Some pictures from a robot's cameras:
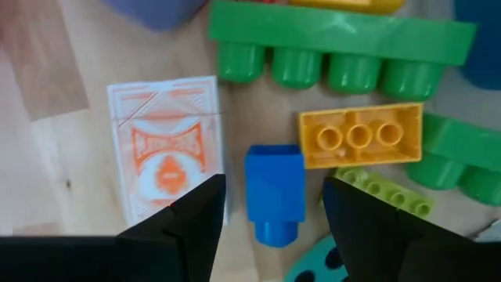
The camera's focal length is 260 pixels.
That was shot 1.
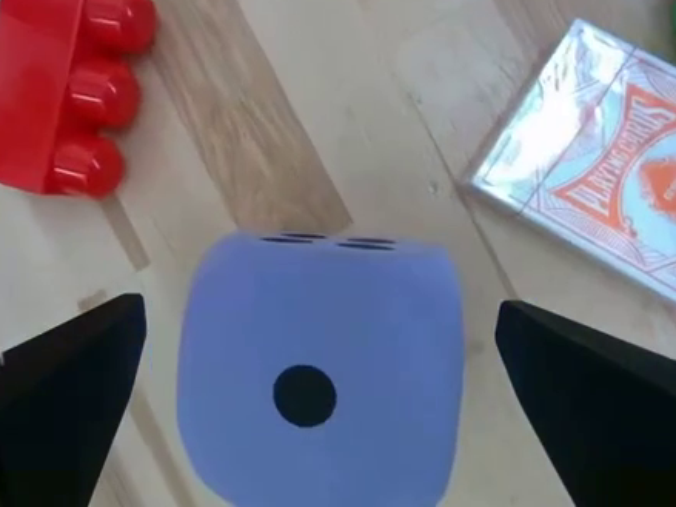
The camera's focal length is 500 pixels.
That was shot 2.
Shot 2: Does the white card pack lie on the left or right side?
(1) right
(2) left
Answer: 1
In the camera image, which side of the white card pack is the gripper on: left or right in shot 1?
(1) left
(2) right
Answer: 2
